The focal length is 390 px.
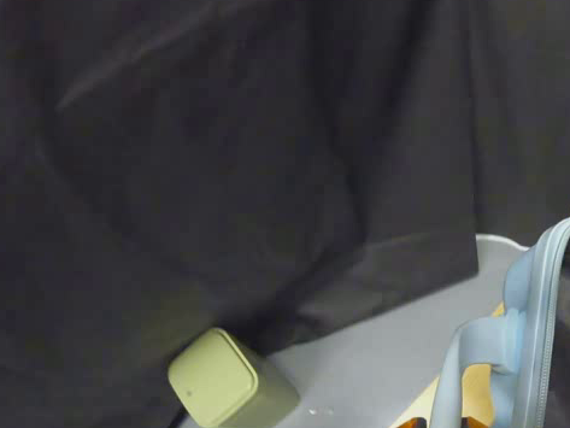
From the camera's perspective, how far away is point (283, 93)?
0.48m

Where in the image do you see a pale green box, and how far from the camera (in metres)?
(229, 381), 0.671 metres

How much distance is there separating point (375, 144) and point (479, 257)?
1.738 ft

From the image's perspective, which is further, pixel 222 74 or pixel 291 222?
pixel 291 222

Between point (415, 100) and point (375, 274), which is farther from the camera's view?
point (375, 274)

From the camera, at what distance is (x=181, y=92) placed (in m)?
0.40

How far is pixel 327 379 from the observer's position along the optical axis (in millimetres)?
876

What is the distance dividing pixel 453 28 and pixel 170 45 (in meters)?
0.47

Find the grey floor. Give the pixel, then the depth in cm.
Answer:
[354, 394], 82.8 cm

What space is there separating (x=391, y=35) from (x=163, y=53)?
35.0cm

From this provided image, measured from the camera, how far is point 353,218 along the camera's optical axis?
72.7 cm

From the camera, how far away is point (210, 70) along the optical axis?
39.8 cm

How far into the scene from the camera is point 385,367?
2.771ft

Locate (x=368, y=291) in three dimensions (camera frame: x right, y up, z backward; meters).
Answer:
(0.187, -0.200, -0.851)

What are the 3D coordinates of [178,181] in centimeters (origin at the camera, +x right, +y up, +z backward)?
(-13.4, 4.7, -46.5)

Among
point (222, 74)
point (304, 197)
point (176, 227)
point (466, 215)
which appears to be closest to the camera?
point (222, 74)

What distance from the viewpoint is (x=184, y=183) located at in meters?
0.47

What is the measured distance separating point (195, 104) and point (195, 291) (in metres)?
0.33

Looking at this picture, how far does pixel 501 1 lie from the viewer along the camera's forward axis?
19.48 inches
